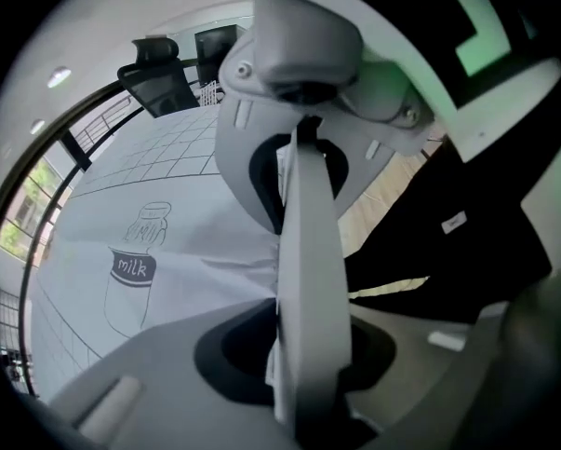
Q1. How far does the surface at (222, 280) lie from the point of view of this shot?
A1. 4.6 inches

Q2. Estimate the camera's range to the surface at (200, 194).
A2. 6.8 inches

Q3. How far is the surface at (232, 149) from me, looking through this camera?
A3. 2.7 inches

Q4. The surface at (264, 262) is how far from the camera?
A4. 4.9 inches

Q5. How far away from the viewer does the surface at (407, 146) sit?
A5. 2.0 inches

